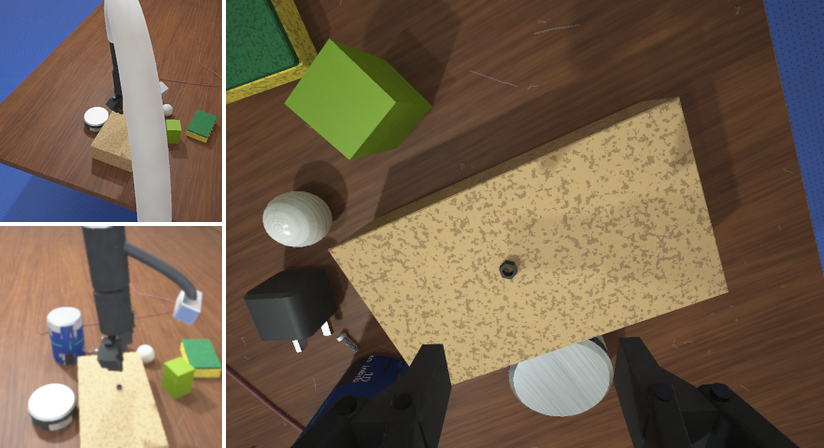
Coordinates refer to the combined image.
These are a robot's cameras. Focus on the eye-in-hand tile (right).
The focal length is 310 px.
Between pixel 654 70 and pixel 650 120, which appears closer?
pixel 650 120

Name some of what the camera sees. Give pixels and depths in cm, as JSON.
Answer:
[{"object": "block", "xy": [357, 101], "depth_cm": 15.6}, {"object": "ball", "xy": [297, 218], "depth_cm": 20.5}, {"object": "can", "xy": [564, 378], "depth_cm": 24.7}, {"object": "bolt", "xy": [346, 341], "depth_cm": 27.5}, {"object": "charger", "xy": [292, 306], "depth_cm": 22.0}, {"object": "nut", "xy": [506, 273], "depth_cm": 18.8}]

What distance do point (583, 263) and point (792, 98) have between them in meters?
0.925

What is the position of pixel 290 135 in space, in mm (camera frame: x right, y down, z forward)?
(-168, -64, 222)

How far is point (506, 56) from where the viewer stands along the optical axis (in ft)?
0.667

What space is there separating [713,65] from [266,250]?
1.183ft

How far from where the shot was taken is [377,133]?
169mm

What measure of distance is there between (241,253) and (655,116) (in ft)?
1.061

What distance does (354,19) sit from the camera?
0.648 feet

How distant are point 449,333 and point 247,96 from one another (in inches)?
8.34

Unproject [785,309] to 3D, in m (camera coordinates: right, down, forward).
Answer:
(0.222, 0.073, 0.264)

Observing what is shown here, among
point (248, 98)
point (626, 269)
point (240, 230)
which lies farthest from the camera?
point (240, 230)

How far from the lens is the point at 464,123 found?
218mm

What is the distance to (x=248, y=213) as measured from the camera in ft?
0.794

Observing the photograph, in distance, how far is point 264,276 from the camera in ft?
0.854

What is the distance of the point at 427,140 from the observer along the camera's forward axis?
222 mm

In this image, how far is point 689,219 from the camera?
178 mm

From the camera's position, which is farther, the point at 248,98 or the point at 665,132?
the point at 248,98
